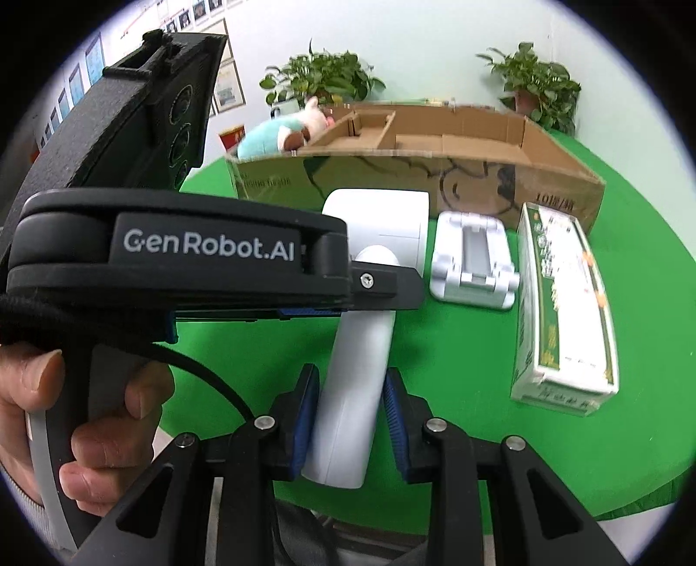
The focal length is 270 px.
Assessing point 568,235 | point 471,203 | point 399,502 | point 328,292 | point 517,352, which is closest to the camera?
point 328,292

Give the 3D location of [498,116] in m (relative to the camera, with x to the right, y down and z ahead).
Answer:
(0.298, -0.365, 0.378)

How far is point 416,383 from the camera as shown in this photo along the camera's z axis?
0.483 ft

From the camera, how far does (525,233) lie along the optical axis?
7.02 inches

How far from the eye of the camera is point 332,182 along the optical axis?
255 millimetres

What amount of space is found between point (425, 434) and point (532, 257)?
0.148 m

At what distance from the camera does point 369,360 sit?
0.108 meters

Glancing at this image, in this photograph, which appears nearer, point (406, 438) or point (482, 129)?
point (406, 438)

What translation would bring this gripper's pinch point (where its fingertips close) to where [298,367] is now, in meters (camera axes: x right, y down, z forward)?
(-0.034, 0.007, 0.035)

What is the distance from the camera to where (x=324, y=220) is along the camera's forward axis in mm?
63

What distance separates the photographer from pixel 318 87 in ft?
2.782

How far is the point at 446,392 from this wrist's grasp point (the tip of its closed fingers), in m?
0.058

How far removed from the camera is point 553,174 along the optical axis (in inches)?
6.74

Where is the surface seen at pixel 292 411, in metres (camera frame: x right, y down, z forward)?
(-0.020, 0.039, 0.086)

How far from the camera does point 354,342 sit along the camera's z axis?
11.0cm

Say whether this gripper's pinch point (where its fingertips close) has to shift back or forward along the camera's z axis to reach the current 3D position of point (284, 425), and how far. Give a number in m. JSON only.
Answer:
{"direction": "back", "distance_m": 0.050}

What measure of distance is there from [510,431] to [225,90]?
1.920 meters

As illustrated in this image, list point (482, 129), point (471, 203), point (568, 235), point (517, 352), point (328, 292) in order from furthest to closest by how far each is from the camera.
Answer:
point (482, 129) → point (471, 203) → point (568, 235) → point (517, 352) → point (328, 292)

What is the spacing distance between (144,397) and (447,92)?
4.739ft

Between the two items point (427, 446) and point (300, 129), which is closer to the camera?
point (427, 446)

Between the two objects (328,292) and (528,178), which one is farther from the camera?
(528,178)

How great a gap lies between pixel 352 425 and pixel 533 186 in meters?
0.248

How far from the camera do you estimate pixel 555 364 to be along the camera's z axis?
102 millimetres

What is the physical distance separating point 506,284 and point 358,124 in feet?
1.284

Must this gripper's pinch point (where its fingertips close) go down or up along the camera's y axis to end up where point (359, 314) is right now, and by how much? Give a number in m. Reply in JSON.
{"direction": "up", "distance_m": 0.030}

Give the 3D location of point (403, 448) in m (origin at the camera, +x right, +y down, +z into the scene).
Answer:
(0.016, 0.045, 0.070)

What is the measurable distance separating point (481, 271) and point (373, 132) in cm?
35.8
